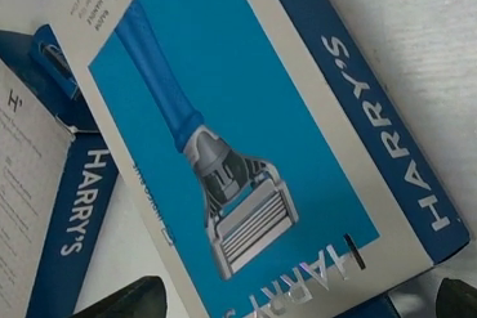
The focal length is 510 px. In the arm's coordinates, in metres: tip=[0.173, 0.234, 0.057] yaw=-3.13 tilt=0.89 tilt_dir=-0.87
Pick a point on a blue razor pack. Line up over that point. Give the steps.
Blue razor pack: at (292, 200)
Spot straight below the gripper: (327, 266)
Error right in the image ≈ -0.016 m
Error up in the image ≈ 0.019 m
Image right, in the arm's axes = (cos(yaw), sin(yaw)) = (cos(-3.13), sin(-3.13)) = (-1.000, -0.012)
Image up, in the arm's axes = (-sin(yaw), cos(yaw)) = (0.012, -1.000)
Move = error right × image right + error up × image up = -0.016 × (-1.000, -0.012) + 0.019 × (0.012, -1.000) = (0.016, -0.019) m
Goal = tip + move = (0.173, 0.234) + (0.016, -0.019) = (0.189, 0.215) m
Length of the move = √(0.016² + (-0.019)²) = 0.025 m
Already lined up (within 0.02 m)? 0.025 ≥ 0.02, so no
